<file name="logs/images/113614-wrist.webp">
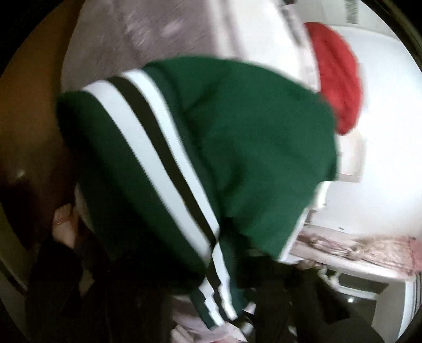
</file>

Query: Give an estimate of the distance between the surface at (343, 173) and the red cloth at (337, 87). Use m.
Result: 1.13 meters
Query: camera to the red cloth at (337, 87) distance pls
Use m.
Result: 0.77 meters
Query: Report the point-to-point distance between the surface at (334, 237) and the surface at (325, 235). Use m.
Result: 0.14 meters
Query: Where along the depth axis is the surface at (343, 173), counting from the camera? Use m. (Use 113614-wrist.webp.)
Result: 1.47 meters
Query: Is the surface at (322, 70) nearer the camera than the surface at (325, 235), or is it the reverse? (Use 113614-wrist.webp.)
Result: The surface at (322, 70)
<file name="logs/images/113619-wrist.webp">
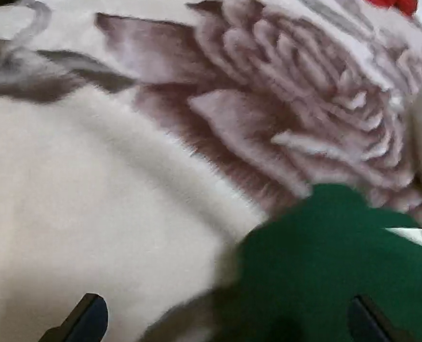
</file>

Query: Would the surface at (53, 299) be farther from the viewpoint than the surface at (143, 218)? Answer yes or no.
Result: No
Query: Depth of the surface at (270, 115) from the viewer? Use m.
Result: 0.34 meters
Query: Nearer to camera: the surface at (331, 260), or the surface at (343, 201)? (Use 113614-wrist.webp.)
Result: The surface at (331, 260)
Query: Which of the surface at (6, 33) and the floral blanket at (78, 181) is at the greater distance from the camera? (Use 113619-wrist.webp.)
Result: The surface at (6, 33)
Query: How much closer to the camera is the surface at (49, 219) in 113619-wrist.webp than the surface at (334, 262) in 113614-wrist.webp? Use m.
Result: 0.99 meters
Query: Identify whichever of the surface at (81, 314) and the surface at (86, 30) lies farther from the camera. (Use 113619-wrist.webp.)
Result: The surface at (86, 30)
